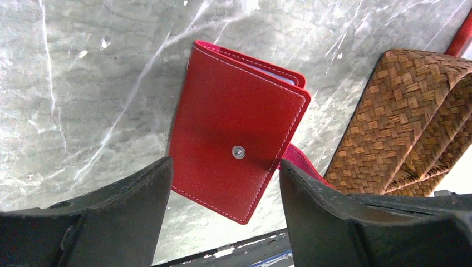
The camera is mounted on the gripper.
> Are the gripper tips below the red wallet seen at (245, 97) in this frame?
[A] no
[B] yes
[B]
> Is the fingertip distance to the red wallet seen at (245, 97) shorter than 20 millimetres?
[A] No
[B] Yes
[A]
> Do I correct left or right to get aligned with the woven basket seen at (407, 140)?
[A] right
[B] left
[A]
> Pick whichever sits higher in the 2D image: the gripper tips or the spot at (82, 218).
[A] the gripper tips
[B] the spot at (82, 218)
[A]
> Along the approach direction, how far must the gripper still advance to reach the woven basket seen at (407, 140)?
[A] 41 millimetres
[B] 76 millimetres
[B]
